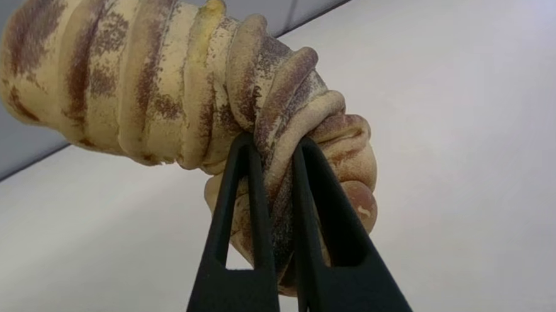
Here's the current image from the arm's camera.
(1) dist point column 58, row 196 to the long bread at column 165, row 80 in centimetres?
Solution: Straight line: 22.7 cm.
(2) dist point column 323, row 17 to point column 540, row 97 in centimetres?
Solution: Straight line: 23.7 cm.
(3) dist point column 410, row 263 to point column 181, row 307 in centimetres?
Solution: Straight line: 17.2 cm.
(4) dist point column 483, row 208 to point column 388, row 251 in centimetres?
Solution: Straight line: 10.0 cm.
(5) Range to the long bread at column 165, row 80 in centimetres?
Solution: About 10.7 cm.
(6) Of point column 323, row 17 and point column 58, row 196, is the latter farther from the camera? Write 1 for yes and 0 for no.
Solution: 0
